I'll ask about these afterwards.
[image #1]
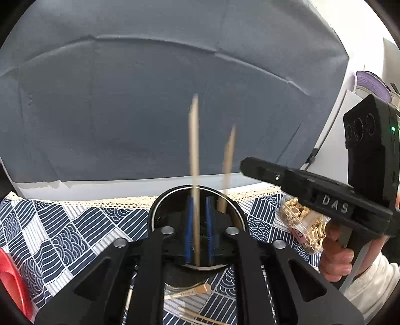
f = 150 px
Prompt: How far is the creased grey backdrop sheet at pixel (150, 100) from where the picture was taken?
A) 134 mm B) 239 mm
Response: B)

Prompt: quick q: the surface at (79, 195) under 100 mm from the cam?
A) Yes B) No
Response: B)

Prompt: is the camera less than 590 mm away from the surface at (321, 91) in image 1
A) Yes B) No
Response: A)

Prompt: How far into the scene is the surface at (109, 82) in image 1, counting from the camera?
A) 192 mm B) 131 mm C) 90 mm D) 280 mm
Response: A)

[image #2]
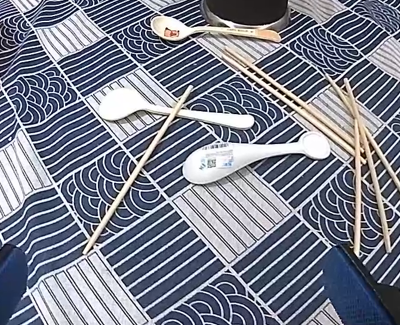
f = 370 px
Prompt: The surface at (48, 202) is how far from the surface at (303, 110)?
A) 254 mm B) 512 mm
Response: A)

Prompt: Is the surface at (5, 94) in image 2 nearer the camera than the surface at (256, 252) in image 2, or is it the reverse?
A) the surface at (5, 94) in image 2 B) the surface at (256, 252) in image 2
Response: B)

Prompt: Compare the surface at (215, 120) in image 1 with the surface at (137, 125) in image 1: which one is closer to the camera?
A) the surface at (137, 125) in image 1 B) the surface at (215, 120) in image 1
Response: A)

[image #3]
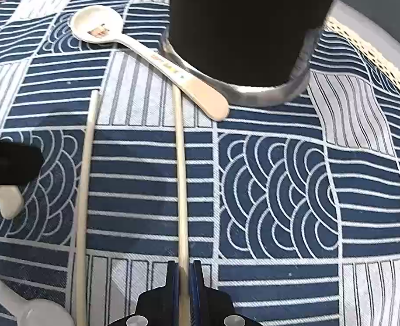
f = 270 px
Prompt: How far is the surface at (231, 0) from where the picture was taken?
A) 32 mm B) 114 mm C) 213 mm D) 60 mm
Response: B)

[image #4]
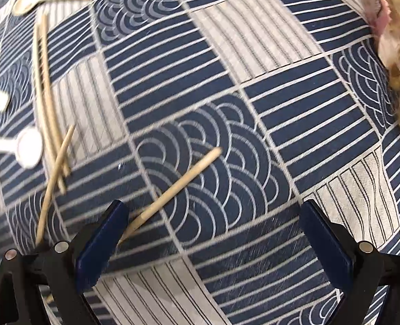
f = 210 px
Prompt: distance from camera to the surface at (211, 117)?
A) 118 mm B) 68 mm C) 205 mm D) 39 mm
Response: A)

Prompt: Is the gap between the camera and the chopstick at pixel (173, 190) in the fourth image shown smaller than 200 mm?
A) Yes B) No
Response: A)

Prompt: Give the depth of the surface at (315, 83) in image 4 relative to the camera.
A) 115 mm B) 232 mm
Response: A)

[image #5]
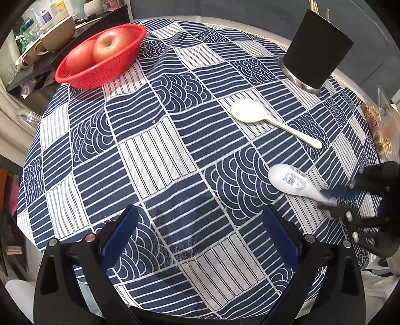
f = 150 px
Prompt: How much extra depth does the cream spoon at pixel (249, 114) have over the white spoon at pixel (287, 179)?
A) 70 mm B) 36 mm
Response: B)

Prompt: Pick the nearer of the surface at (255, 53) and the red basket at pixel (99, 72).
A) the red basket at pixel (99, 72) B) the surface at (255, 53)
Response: A)

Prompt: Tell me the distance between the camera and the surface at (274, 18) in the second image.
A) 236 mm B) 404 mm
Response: B)

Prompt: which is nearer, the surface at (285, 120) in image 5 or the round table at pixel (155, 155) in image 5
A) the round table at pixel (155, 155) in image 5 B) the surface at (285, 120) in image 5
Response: A)

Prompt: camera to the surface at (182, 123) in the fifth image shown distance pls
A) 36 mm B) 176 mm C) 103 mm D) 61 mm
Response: B)

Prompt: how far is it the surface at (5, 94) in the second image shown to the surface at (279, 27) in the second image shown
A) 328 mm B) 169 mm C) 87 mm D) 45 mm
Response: A)

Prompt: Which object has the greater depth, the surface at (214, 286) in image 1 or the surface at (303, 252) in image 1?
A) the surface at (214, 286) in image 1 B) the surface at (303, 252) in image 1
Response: B)

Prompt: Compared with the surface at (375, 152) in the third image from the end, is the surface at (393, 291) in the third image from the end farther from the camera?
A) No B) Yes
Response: A)

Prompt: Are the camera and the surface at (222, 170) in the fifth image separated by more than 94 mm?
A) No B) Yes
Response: B)

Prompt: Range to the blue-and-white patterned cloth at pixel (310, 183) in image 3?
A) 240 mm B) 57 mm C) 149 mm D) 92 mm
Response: C)

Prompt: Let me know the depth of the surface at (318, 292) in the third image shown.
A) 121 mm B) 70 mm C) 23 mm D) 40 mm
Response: A)

